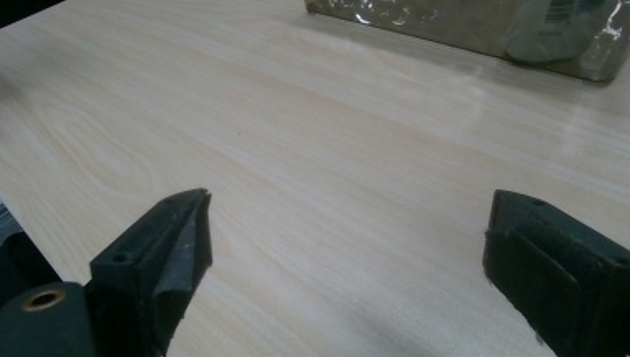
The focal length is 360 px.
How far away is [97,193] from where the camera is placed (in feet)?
0.74

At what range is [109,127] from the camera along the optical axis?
0.895ft

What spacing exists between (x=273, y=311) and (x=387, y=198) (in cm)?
8.1

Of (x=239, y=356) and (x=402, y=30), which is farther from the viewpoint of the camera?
(x=402, y=30)

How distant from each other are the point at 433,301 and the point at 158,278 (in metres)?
0.12

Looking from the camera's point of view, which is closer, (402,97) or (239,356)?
(239,356)

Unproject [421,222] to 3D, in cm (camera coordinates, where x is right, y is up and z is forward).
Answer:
(5.3, -2.2, 17.7)

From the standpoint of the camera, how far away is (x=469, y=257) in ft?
0.53

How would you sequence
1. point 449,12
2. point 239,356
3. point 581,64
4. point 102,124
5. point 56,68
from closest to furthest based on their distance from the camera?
point 239,356
point 581,64
point 449,12
point 102,124
point 56,68

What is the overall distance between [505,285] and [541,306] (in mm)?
12

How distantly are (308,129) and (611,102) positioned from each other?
18.3cm

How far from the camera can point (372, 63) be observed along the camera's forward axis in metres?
0.28

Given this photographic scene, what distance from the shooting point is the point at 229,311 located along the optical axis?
0.531ft

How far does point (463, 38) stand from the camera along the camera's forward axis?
10.13 inches

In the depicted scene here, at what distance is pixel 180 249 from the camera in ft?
0.26

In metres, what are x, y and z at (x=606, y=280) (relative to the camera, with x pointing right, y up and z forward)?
(0.051, -0.018, 0.062)

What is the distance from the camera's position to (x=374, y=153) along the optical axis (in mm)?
213

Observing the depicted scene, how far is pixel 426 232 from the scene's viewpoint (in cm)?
17.3

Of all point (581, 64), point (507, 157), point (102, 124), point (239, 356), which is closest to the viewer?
point (239, 356)

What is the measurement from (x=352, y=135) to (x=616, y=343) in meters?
0.17

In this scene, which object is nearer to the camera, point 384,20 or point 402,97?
point 402,97

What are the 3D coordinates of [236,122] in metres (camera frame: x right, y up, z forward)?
(-0.056, 0.039, 0.252)

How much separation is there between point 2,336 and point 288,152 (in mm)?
180
